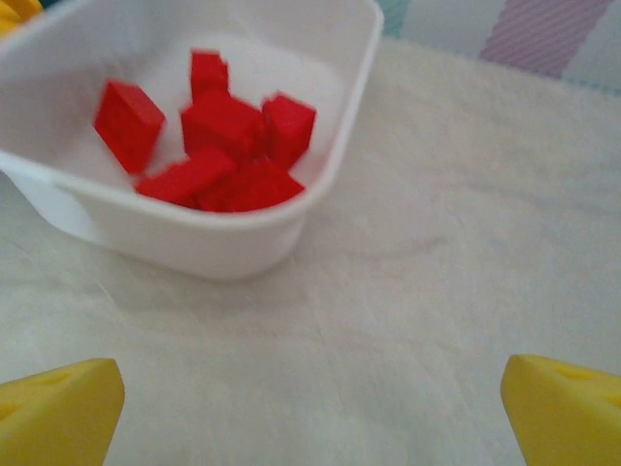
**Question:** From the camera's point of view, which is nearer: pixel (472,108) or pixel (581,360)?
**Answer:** pixel (581,360)

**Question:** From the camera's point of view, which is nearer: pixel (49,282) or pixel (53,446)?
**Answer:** pixel (53,446)

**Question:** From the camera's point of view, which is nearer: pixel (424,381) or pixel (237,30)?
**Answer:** pixel (424,381)

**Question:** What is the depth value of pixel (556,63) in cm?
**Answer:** around 39.0cm

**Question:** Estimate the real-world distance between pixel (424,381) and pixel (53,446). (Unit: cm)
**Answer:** around 15.1cm

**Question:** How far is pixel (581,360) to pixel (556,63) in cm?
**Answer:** around 33.1cm

